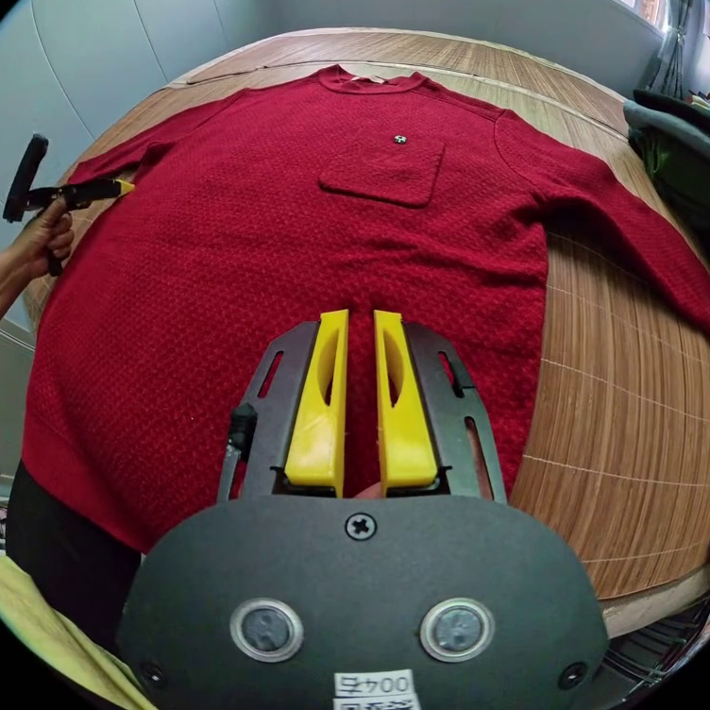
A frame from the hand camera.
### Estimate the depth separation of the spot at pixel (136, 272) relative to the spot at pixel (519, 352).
about 50 mm

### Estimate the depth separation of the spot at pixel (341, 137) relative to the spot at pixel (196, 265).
about 42 mm

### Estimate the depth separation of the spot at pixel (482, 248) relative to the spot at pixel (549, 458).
about 45 mm

